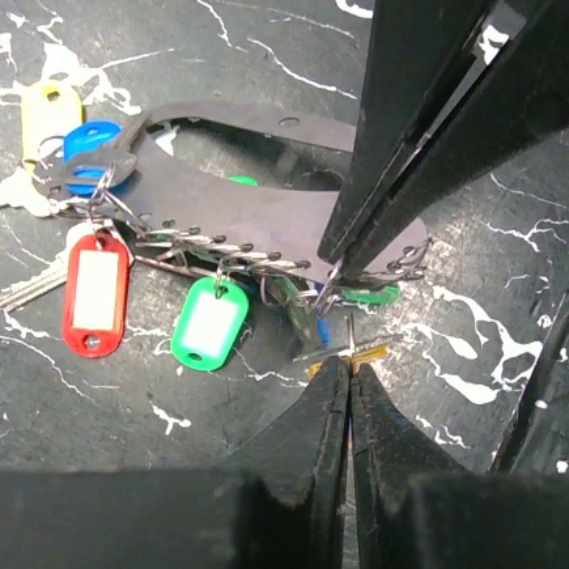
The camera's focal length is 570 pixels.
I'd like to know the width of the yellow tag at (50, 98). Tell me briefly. Close to 2.2 cm.
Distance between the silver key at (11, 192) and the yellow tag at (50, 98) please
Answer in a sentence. My estimate is 4.2 cm.
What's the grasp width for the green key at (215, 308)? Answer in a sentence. I'd estimate 2.2 cm.
